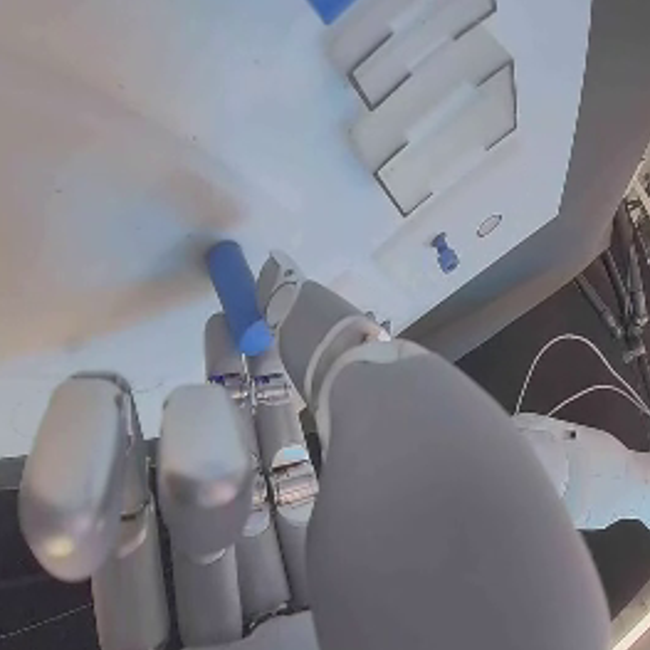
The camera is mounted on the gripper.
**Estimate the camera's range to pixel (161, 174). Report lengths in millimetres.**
roughly 111 mm

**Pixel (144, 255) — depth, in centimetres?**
roughly 13.4 cm

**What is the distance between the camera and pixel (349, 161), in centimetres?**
roughly 14.7 cm

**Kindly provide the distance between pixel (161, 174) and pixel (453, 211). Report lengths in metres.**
roughly 0.170 m

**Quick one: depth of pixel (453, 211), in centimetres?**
roughly 20.6 cm

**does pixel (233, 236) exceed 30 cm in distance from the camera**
no

